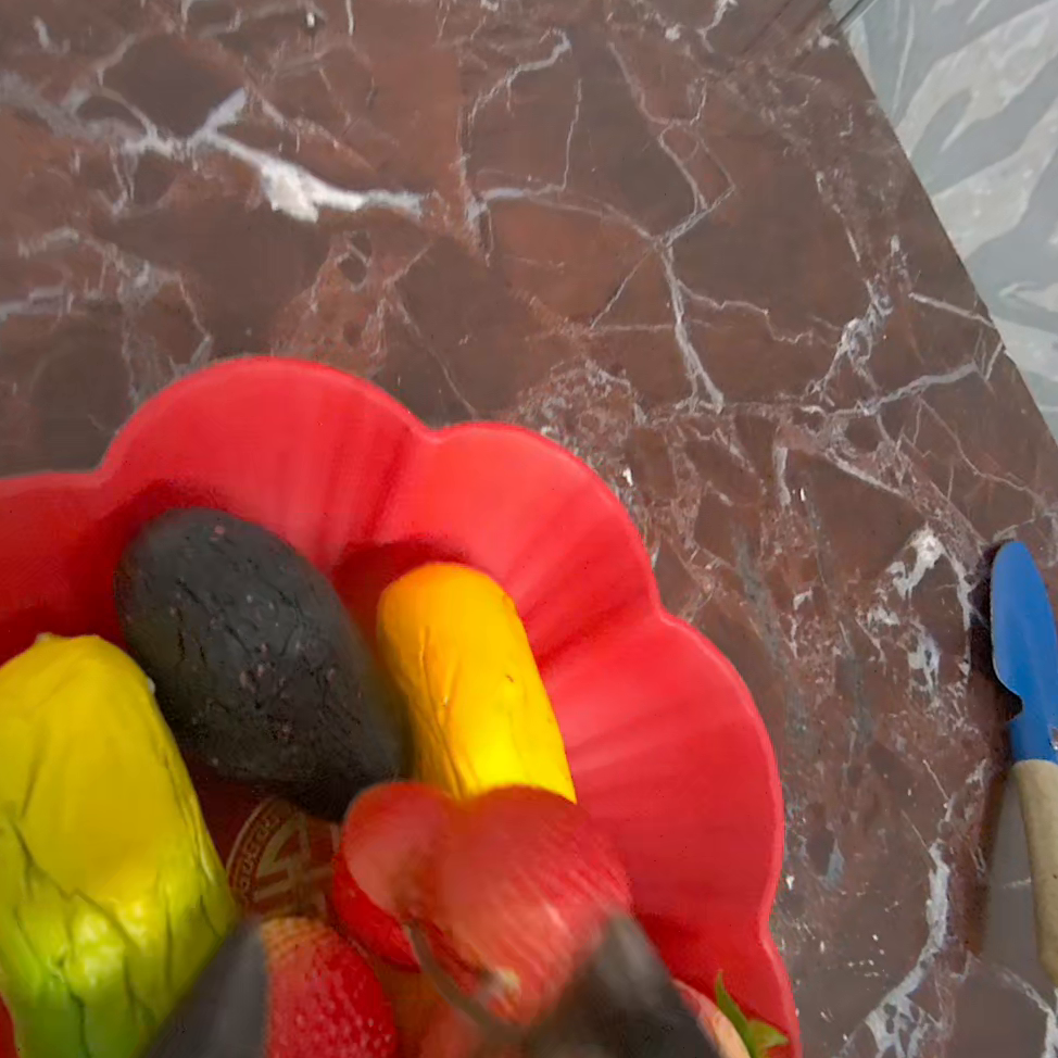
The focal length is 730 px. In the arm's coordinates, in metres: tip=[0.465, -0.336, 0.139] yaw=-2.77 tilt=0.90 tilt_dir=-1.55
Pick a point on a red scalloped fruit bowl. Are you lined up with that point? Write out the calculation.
Red scalloped fruit bowl: at (294, 404)
Where the gripper would land if it went straight down: (313, 927)
Offset right in the image: about -0.005 m
Offset up in the image: about 0.116 m
Image right, in the arm's axes = (cos(yaw), sin(yaw)) = (cos(-2.77), sin(-2.77)) = (-0.932, -0.363)
Image up, in the arm's axes = (-sin(yaw), cos(yaw)) = (0.363, -0.932)
Move = offset right * image right + offset up * image up = -0.005 * (-0.932, -0.363) + 0.116 * (0.363, -0.932) = (0.047, -0.106) m
Target = tip + move = (0.465, -0.336) + (0.047, -0.106) = (0.512, -0.442) m
Length of the move = sqrt(0.047^2 + (-0.106)^2) = 0.116 m
Lined up (within 0.02 m)? 0.116 >= 0.02, so no
